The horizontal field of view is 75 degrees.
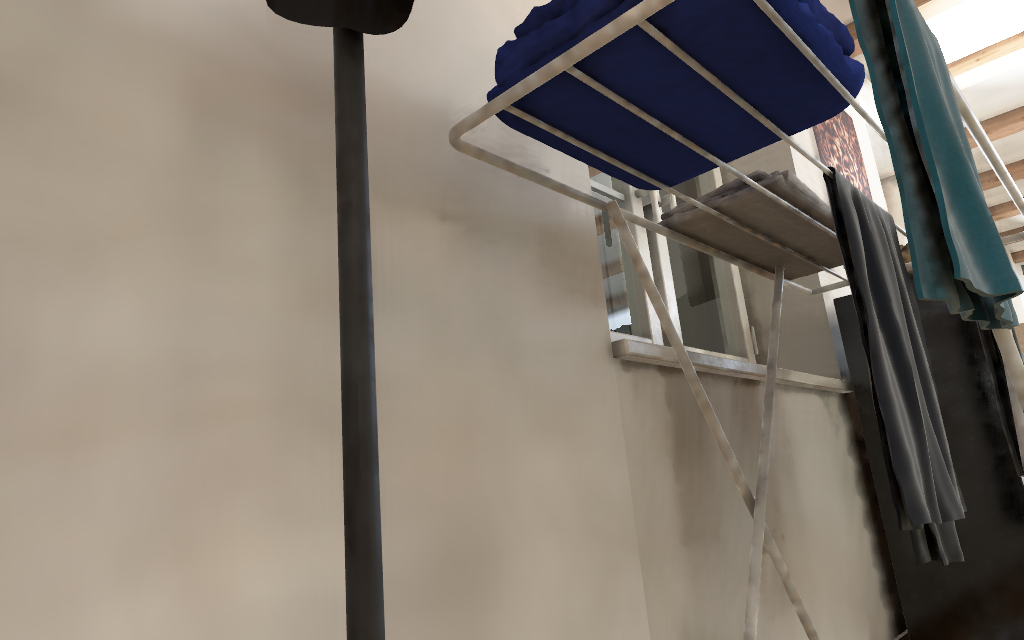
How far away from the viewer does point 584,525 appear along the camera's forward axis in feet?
3.256

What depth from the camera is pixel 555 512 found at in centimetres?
95.4

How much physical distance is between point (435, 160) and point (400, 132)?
64 mm

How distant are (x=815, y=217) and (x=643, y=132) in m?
0.535

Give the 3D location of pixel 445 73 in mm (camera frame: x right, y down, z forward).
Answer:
(-101, -373, 1018)

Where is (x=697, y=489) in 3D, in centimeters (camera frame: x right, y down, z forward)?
(34.5, 31.5, 124.9)

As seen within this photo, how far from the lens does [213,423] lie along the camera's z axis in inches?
25.19

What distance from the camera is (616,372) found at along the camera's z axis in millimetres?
1151

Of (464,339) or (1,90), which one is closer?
(1,90)

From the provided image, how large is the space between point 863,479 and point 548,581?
1394mm

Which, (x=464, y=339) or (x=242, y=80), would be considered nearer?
(x=242, y=80)

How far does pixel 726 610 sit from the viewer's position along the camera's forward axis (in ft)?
3.997

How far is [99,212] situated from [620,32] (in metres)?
0.526

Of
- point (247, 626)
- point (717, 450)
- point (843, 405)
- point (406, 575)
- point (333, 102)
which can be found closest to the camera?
point (247, 626)

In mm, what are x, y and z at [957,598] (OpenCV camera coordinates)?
(1111, 695, 1676)

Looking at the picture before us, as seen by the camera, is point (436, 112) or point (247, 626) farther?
point (436, 112)

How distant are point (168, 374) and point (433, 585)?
37.5 cm

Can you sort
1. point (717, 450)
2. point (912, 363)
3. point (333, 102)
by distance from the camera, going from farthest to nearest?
point (717, 450)
point (912, 363)
point (333, 102)

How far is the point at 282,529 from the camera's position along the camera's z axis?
0.663m

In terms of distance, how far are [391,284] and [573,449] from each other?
38.6cm

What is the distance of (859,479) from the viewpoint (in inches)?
74.68

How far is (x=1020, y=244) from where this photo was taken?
252.85 inches

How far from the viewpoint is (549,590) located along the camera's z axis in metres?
0.908
